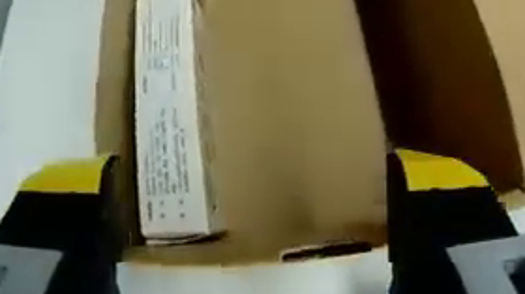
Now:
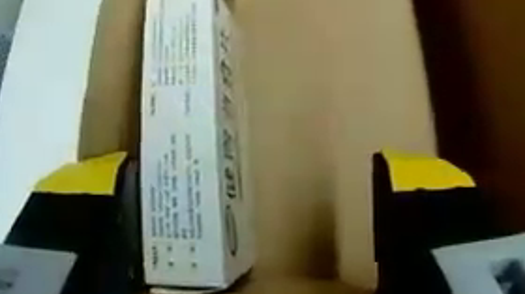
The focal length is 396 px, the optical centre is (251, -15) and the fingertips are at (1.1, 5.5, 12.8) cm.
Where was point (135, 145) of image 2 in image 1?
[127, 123]
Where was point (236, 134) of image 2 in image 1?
[208, 111]
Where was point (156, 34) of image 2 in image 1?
[146, 30]
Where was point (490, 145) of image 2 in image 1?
[428, 116]
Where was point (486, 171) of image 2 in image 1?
[427, 136]
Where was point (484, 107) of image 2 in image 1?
[421, 85]
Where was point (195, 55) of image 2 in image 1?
[178, 46]
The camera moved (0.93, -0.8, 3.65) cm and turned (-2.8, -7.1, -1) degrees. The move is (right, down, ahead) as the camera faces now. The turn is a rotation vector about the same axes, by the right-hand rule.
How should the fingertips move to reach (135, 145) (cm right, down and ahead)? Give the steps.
In image 1: (127, 123)
Lens distortion: noticeable, but triangulation still works here
Corrected for the turn = (127, 123) rotated by (2.8, 7.1, 1) degrees = (178, 96)
Disparity in y = 96 - 145 = -49 px
Pixels from centre = 96 - (-15) = 111 px
Depth = (focal length * move down - pixels from centre * move ahead) / disparity = (396 * (-0.8) - 111 * 3.65) / (-49) = (-316.8 - 405.15) / (-49) = -721.95 / (-49) = 14.7 cm
Right of the camera ≈ -4.7 cm
Down from the camera ≈ 6.5 cm
From the fingertips = (right, down, depth) - fingertips = (-4.7, 6.5, 14.7) - (1.1, 5.5, 12.8) = (-5.8, 1.0, 1.9) cm
Between the fingers? no
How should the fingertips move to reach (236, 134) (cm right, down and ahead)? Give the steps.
In image 1: (208, 111)
Lens distortion: small
Corrected for the turn = (208, 111) rotated by (2.8, 7.1, 1) degrees = (256, 89)
Disparity in y = 89 - 134 = -45 px
Pixels from centre = 89 - (-15) = 104 px
Depth = (focal length * move down - pixels from centre * move ahead) / disparity = (396 * (-0.8) - 104 * 3.65) / (-45) = (-316.8 - 379.6) / (-45) = -696.4 / (-45) = 15.5 cm
Right of the camera ≈ -0.6 cm
Down from the camera ≈ 6.2 cm
From the fingertips = (right, down, depth) - fingertips = (-0.6, 6.2, 15.5) - (1.1, 5.5, 12.8) = (-1.7, 0.7, 2.7) cm
Between the fingers? no
